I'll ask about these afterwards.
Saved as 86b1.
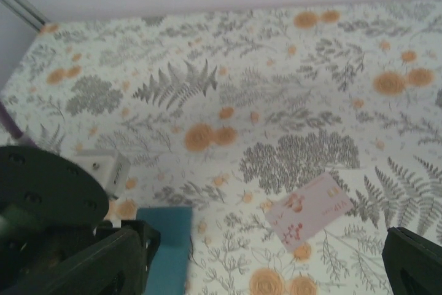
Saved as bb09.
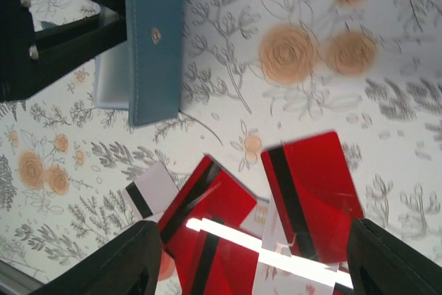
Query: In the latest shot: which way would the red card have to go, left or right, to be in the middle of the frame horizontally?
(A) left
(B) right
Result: A
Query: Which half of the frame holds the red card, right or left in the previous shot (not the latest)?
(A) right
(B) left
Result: A
